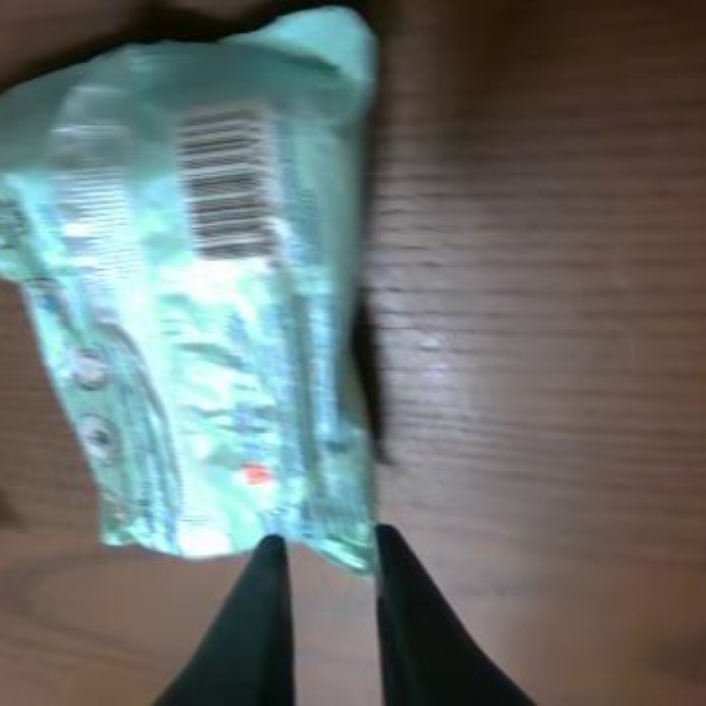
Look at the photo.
side shift to align with the barcode (mm): left by 14
the green packet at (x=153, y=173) offset from gripper (L/R) (mm): left by 25
the green packet offset from the jaw tips along pointing direction (mm): 32
the barcode forward distance from tips along the tool axis (mm): 31
